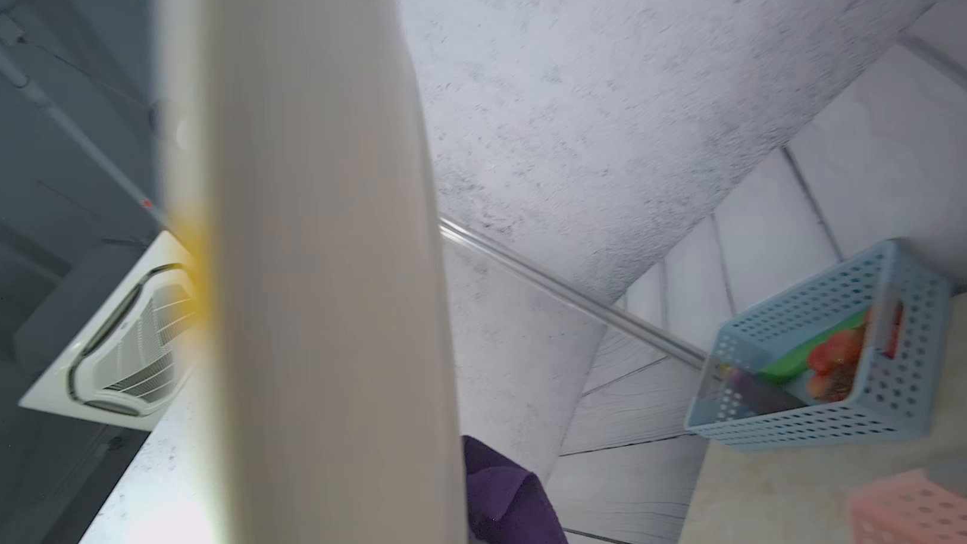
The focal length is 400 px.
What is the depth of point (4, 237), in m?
1.526
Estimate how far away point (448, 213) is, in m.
0.834
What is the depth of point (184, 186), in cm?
8.0
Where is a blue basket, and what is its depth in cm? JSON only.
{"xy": [884, 412], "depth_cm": 41.0}
